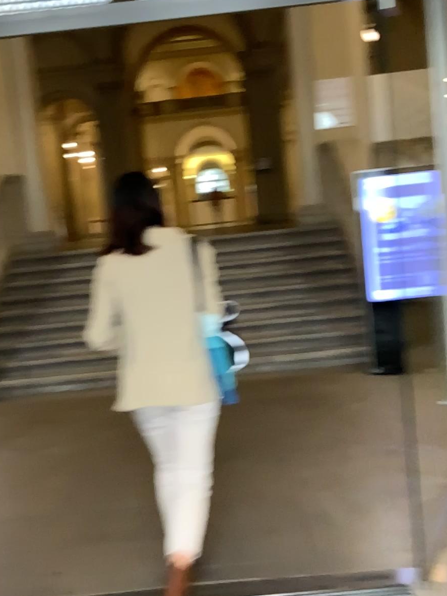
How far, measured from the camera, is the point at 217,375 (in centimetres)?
315

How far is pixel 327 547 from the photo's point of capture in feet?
11.9

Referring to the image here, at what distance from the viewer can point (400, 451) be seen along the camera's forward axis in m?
4.90

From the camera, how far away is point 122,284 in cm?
313

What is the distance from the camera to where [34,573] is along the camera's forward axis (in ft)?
11.9

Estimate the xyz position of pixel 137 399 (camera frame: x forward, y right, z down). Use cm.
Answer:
(310, -33, 38)

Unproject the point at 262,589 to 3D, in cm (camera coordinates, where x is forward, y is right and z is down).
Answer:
(329, 16, 118)

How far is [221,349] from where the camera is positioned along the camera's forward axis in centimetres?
316

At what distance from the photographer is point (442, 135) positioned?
323 centimetres

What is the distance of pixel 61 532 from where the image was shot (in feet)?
13.5

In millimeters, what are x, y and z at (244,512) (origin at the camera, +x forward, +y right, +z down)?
(4152, 105, 1100)

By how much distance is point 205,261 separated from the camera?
10.4 ft
